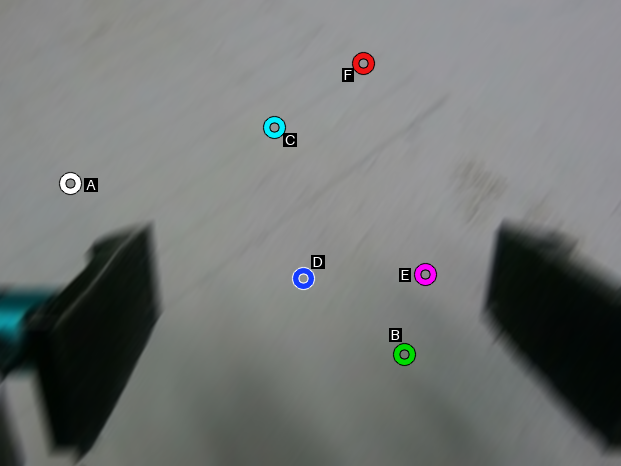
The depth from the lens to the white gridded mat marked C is seven inches.
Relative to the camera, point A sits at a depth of seven inches.
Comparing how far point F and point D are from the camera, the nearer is point D.
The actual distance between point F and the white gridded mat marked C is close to two inches.
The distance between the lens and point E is five inches.
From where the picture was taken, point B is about five inches away.
